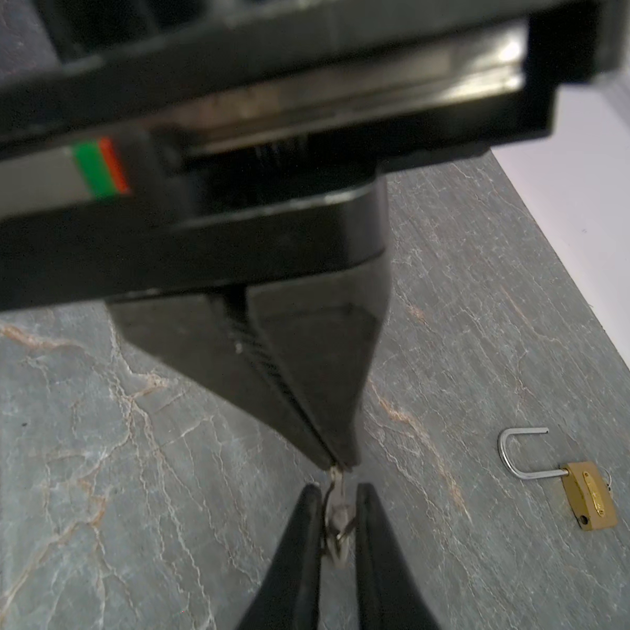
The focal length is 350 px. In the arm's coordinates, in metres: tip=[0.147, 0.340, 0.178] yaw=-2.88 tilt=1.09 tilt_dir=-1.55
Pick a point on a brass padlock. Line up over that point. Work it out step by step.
Brass padlock: at (587, 496)
Going straight down, the gripper lands at: (222, 531)
Gap right in the image ≈ 0.348 m
Gap up in the image ≈ 0.028 m
Image right, in the arm's axes = (cos(yaw), sin(yaw)) = (cos(-2.88), sin(-2.88)) = (-0.966, -0.259)
Image up, in the arm's axes = (-sin(yaw), cos(yaw)) = (0.259, -0.966)
Move = gap right × image right + gap up × image up = 0.348 × (-0.966, -0.259) + 0.028 × (0.259, -0.966) = (-0.329, -0.117) m
New position = tip + move = (0.147, 0.340) + (-0.329, -0.117) = (-0.182, 0.223) m
Length of the move = √((-0.329)² + (-0.117)²) = 0.349 m
Lined up already (within 0.02 m)? 0.349 ≥ 0.02, so no
